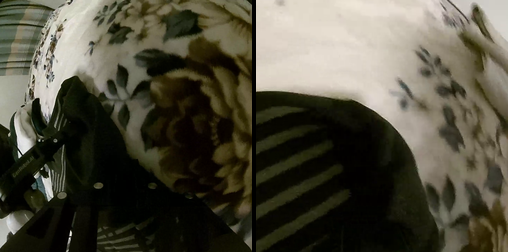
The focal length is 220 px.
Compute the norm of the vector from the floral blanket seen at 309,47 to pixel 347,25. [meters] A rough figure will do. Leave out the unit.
0.07
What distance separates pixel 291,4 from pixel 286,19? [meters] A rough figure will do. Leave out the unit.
0.03
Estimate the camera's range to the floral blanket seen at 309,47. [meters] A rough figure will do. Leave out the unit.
0.24
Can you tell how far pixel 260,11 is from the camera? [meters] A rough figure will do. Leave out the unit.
0.22
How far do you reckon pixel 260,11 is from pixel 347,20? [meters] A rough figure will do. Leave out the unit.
0.12
